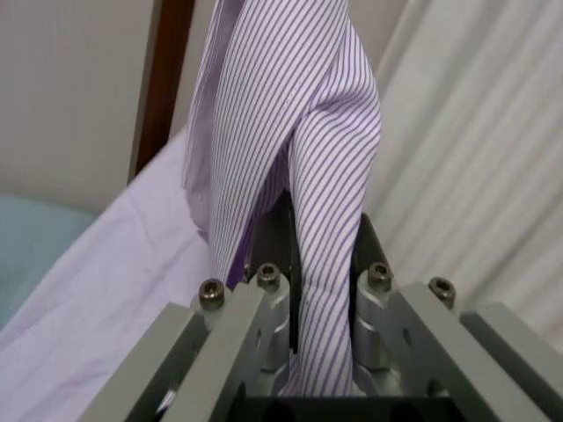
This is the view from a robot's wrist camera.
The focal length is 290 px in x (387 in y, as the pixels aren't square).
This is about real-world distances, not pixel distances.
What is the distance between point (68, 116) and point (36, 95), measured point to point? Roughly is fine.
Answer:
0.04 m
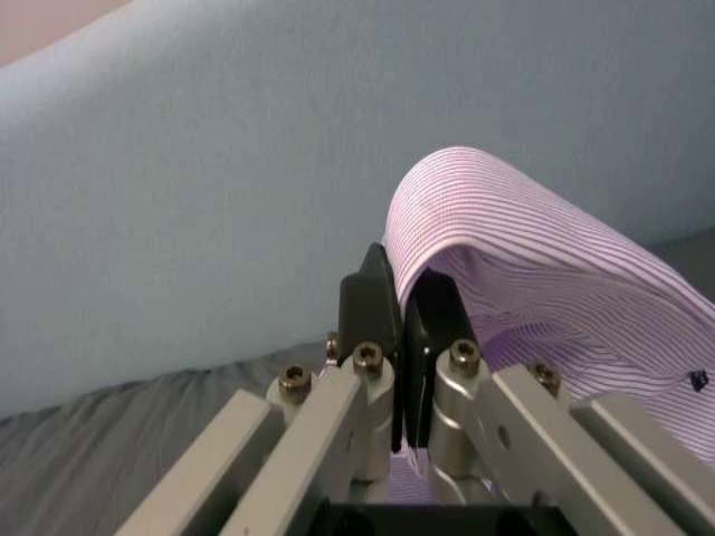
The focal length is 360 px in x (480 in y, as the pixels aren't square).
What is the distance between the striped cloth near (524, 257) and point (512, 328), measured point to point?
A. 0.04 m
B. 0.07 m
Answer:
A
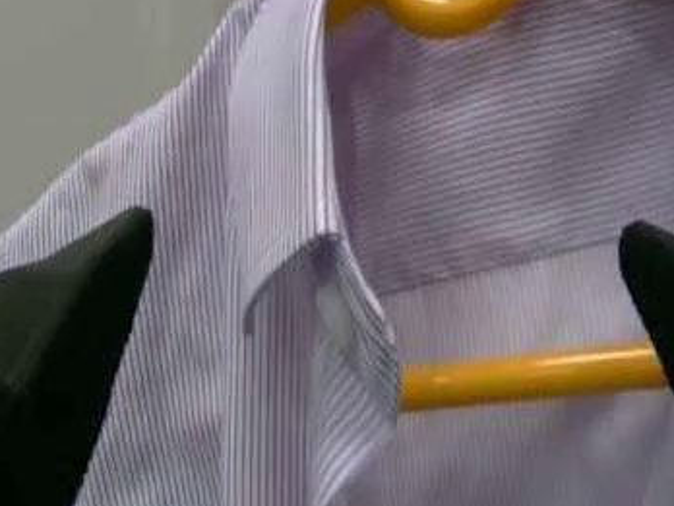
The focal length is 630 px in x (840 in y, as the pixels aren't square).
What is the distance between point (489, 55) and point (640, 107), measured point to point?
A. 0.10 m
B. 0.05 m
Answer:
B
